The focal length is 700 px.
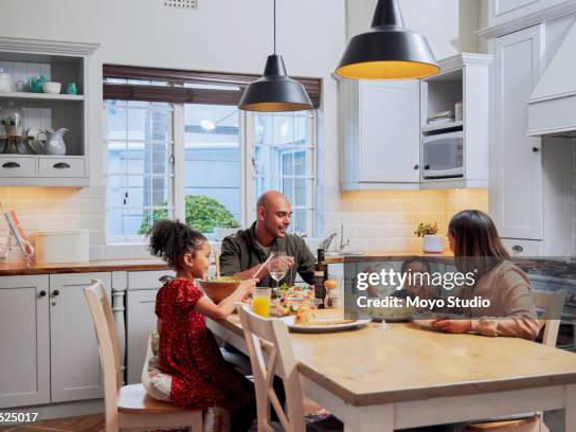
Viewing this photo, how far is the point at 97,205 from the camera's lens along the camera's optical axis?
4988 mm

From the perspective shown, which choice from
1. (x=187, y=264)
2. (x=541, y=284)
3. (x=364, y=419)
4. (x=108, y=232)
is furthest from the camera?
(x=108, y=232)

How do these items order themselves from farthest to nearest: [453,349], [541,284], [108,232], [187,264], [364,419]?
1. [108,232]
2. [541,284]
3. [187,264]
4. [453,349]
5. [364,419]

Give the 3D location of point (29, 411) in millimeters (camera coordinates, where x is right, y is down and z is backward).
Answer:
(-1603, 1210, -4327)

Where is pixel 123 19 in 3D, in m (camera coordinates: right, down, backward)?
(-1.19, -1.42, -5.04)

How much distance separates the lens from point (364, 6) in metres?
5.71

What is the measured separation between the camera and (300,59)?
5.55 m

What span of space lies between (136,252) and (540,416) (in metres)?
3.35

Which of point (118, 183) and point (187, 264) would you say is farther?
point (118, 183)

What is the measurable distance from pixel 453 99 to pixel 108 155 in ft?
9.09

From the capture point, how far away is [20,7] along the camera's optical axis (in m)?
4.78

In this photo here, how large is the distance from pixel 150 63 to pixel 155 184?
0.90 metres

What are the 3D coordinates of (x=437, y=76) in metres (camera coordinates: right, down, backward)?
(1.17, -1.09, -5.48)

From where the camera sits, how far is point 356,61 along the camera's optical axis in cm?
267

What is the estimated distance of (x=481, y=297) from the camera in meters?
2.56

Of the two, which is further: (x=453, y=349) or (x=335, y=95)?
(x=335, y=95)

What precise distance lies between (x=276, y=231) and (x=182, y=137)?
1.82 m

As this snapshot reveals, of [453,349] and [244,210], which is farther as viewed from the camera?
[244,210]

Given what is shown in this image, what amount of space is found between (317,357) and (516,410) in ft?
1.92

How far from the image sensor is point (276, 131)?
5.69 meters

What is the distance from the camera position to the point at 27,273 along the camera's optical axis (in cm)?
424

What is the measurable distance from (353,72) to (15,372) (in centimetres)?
278

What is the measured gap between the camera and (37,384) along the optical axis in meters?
4.30
